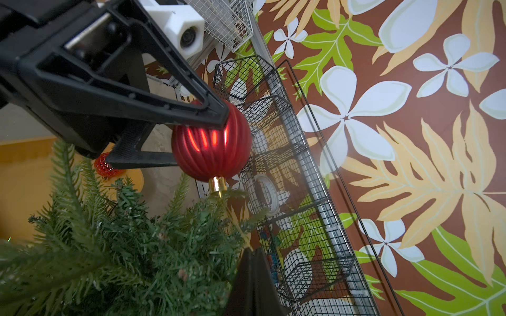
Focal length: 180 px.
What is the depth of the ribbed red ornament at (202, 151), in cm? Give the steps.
Real size ~ 5.2 cm
Edges: (178, 165), (248, 126)
Apparent size = sqrt((248 - 178)**2 + (165 - 126)**2) = 80 px
Depth = focal length * real size / apparent size = 180 * 5.2 / 80 = 11.7 cm
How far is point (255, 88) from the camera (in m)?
0.531
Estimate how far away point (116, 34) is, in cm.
8.7
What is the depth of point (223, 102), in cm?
11.0
